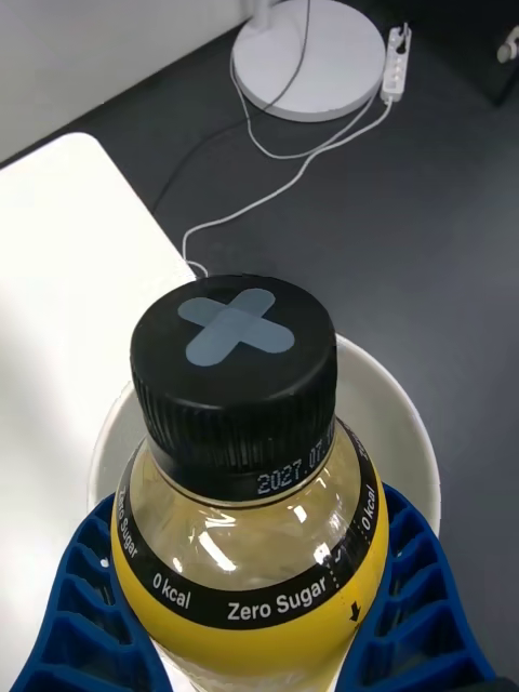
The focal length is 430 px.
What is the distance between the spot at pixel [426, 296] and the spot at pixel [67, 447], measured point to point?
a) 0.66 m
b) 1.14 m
b
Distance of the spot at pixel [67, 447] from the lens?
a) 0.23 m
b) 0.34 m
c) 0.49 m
c
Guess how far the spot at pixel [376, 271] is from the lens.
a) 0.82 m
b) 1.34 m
b
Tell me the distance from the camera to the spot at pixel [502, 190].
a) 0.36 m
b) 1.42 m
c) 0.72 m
b
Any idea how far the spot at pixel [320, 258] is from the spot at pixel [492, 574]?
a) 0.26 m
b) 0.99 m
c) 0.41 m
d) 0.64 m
b
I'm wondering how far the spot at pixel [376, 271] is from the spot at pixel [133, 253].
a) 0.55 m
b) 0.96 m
b
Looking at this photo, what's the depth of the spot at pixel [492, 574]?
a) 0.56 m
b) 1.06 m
b
